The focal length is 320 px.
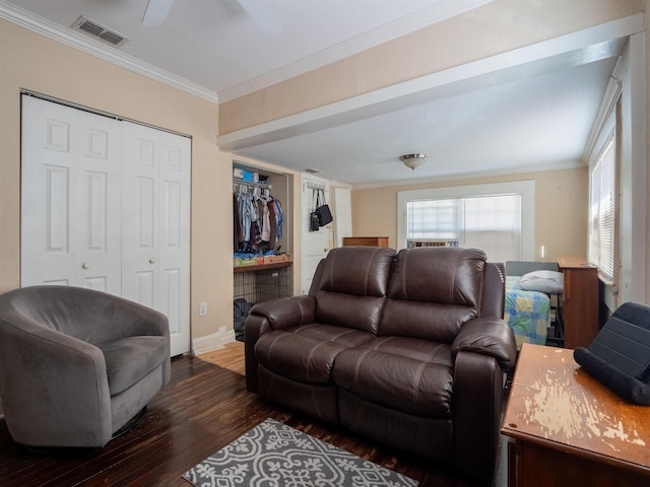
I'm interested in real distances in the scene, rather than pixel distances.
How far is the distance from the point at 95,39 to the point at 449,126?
298 cm

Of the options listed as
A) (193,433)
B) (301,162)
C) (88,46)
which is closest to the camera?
(193,433)

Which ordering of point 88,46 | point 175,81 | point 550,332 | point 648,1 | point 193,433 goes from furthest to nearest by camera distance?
point 550,332 > point 175,81 > point 88,46 > point 193,433 > point 648,1

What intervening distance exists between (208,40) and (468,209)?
453 cm

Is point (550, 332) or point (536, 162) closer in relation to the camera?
point (550, 332)

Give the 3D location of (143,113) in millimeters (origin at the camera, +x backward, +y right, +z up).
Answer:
(-2717, -1561, 1124)

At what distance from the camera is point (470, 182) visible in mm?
5238

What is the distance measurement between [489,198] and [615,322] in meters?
4.58

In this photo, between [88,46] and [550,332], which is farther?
[550,332]

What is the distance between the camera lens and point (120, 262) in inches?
102

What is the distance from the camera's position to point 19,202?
2066mm

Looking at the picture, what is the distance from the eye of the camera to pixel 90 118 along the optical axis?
7.90ft

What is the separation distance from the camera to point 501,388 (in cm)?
153

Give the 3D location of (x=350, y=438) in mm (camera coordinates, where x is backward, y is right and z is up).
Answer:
(-1796, 147, -1113)

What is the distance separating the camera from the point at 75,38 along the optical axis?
7.39ft

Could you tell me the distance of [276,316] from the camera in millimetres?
2264

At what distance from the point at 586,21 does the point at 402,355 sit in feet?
6.33

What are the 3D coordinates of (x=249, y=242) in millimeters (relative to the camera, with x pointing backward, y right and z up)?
(-4090, -981, 7)

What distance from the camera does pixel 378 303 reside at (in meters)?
2.34

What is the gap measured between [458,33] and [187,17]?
169 cm

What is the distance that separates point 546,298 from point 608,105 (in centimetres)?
185

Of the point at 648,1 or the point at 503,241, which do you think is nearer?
the point at 648,1

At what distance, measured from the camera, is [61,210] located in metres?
2.25
